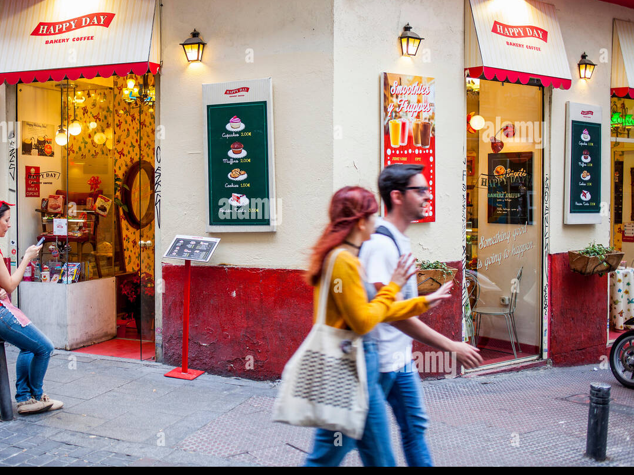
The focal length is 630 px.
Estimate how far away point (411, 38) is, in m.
7.031
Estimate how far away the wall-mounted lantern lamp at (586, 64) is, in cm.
852.3
